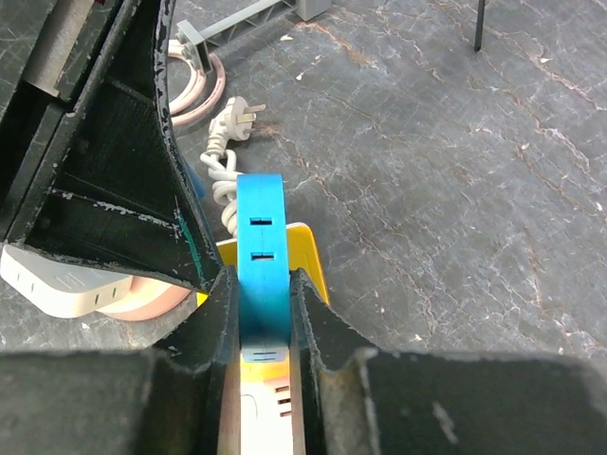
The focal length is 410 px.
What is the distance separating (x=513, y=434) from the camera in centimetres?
3.2

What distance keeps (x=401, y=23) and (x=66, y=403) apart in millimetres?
387

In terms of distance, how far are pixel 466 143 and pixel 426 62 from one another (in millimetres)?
81

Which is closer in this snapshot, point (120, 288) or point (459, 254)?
point (120, 288)

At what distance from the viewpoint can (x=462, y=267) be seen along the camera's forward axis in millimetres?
270

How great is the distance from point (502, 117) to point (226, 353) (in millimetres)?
301

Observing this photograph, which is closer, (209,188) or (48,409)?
(48,409)

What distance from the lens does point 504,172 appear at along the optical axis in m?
0.292

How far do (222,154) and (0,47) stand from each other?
0.215m

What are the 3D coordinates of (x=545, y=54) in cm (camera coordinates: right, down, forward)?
(18.4, -13.2, 32.5)

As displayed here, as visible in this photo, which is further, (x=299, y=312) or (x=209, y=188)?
(x=209, y=188)

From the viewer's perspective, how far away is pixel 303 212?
0.296 m

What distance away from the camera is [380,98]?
1.072 feet

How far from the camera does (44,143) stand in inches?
4.50

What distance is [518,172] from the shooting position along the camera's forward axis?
29.0 centimetres

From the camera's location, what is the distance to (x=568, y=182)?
0.284 meters

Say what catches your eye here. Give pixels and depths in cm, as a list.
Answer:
- flat bright-blue plastic plug (262, 248): 13.1 cm

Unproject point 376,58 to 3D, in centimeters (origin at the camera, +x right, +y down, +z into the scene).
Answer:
(5.9, -14.0, 34.3)
